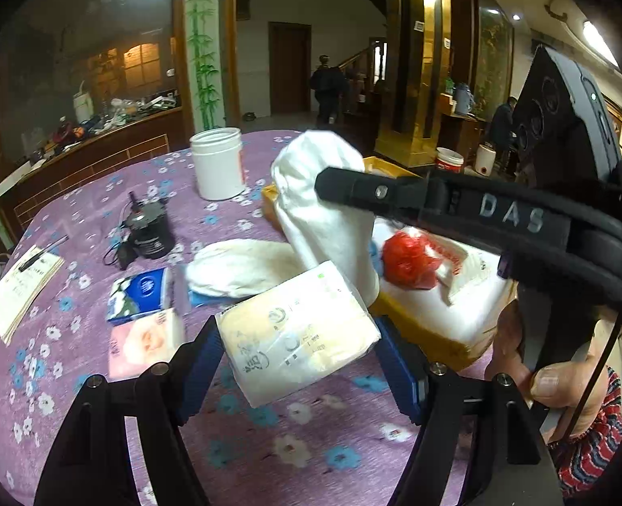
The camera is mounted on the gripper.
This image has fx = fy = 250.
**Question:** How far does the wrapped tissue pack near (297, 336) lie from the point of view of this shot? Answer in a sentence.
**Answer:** In camera coordinates, the wrapped tissue pack near (297, 336) has a depth of 3.8 in.

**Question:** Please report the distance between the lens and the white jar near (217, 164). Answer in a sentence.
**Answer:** Seen from the camera, the white jar near (217, 164) lies at a depth of 13.6 in.

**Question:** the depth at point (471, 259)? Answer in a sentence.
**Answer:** Point (471, 259) appears at a camera distance of 8.6 in.

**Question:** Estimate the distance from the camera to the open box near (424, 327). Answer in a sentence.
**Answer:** In this image, the depth of the open box near (424, 327) is roughly 6.6 in.

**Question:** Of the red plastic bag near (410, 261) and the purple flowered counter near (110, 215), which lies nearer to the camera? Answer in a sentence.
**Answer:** Of the red plastic bag near (410, 261) and the purple flowered counter near (110, 215), the lower depth value goes to the red plastic bag.

